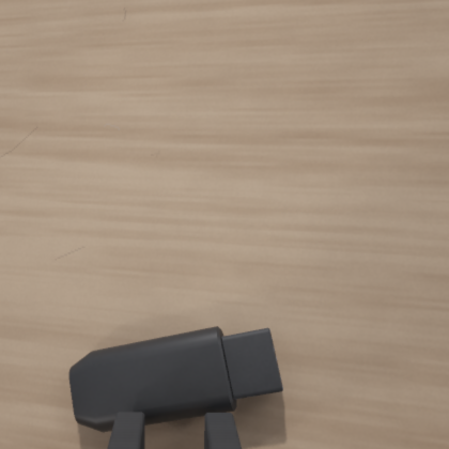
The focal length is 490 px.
To aim the arm at the spot at pixel 235,130, jog it two centimetres right and seven centimetres up.
Taken left-right from the claw, the spot at pixel 324,198 is located four centimetres right.
For the fingertips to be even with the spot at pixel 235,130, the arm must advance three centimetres.
For pointing at the plug @ 173,376, the required shift in the wrist image is up.
